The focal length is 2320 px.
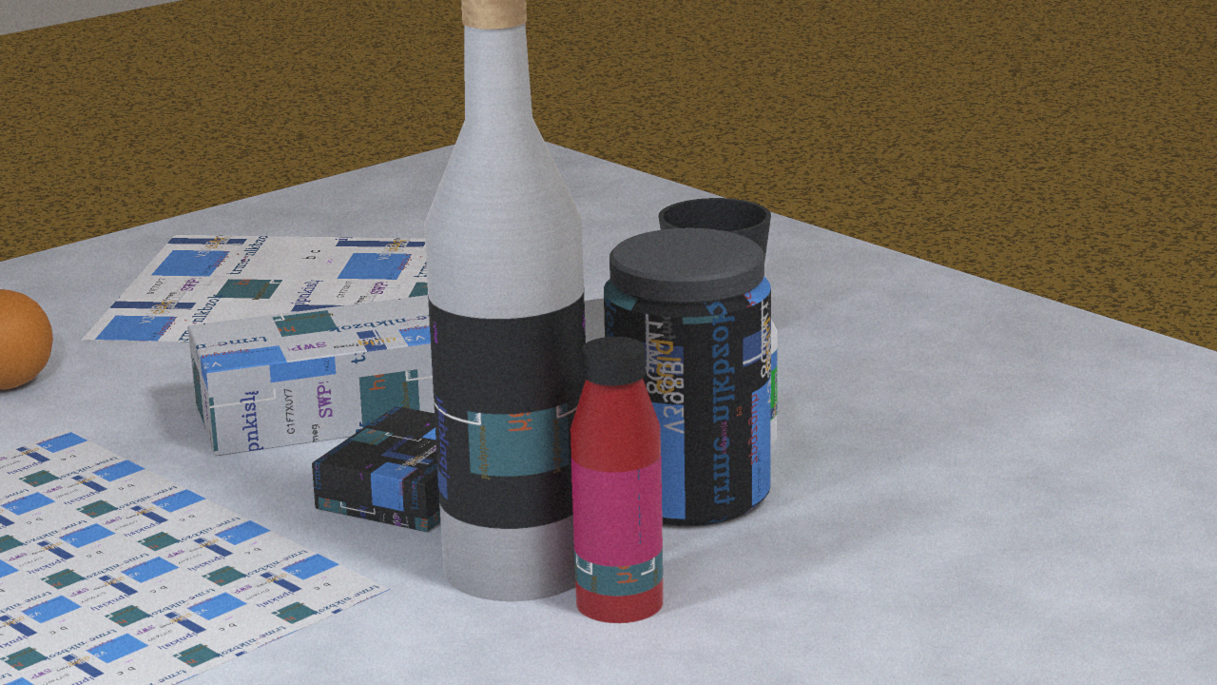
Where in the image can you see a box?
(384, 472)

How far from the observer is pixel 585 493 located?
1110 millimetres

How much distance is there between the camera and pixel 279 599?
1160mm

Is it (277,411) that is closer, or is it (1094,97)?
(277,411)

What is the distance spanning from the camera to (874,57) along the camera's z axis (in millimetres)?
5632

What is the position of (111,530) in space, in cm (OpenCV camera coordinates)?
(-26.5, 10.0, 123.9)

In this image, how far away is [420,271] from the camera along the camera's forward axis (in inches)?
63.40

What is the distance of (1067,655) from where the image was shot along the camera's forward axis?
1.090 metres

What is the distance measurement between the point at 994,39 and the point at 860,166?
1.127m

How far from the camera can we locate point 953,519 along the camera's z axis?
122.7 cm

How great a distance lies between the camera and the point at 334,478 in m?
1.244

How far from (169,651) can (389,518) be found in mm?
163

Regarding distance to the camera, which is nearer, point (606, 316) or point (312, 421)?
point (606, 316)

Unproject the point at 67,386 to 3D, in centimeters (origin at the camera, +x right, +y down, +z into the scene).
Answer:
(-33.3, 2.7, 143.0)

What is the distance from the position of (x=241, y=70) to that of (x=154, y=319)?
4216 mm

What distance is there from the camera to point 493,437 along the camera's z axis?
1121mm

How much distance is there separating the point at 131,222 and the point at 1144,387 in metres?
3.443

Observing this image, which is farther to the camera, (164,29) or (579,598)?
(164,29)
